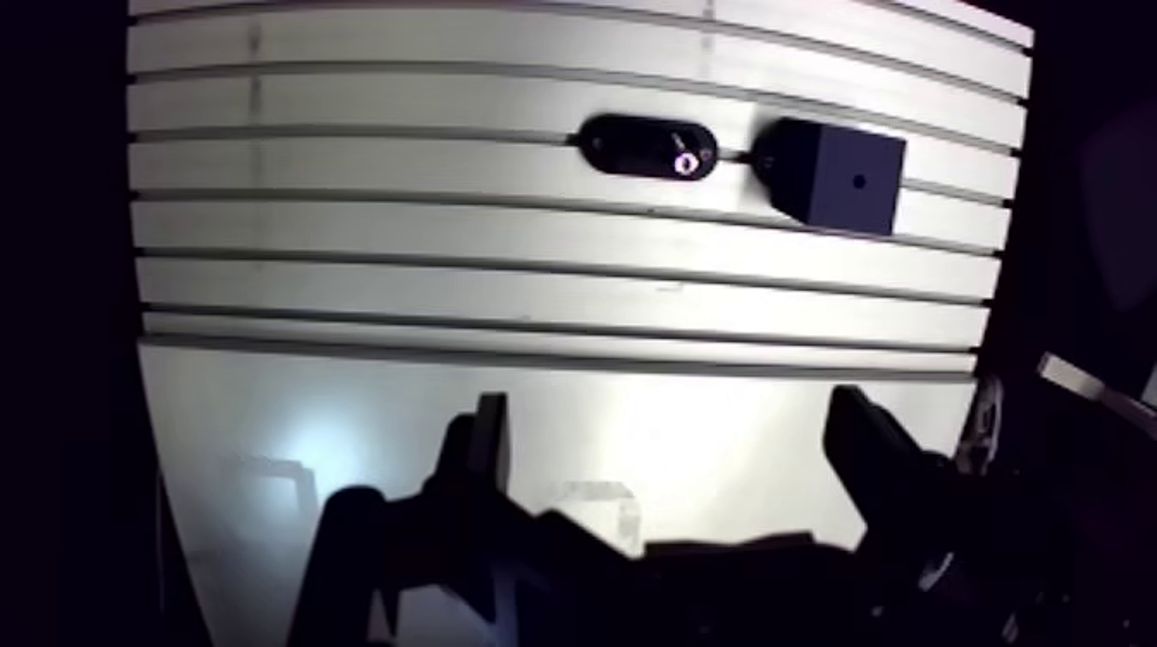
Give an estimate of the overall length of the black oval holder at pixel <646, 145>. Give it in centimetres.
Roughly 11.4 centimetres

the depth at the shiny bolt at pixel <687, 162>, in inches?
Roughly 17.3 inches

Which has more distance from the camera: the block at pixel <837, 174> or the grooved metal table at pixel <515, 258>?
The grooved metal table

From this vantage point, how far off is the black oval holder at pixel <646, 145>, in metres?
Roughly 0.468 metres

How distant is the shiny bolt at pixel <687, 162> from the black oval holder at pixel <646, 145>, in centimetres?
Roughly 4.2 centimetres

